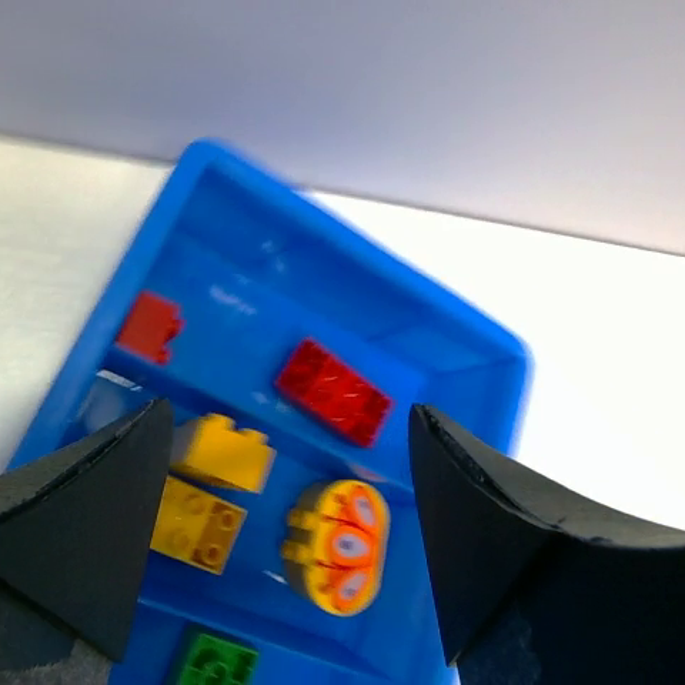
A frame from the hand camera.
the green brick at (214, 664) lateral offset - 3.7 centimeters to the left
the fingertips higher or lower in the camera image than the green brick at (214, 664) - higher
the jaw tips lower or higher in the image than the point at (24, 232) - lower
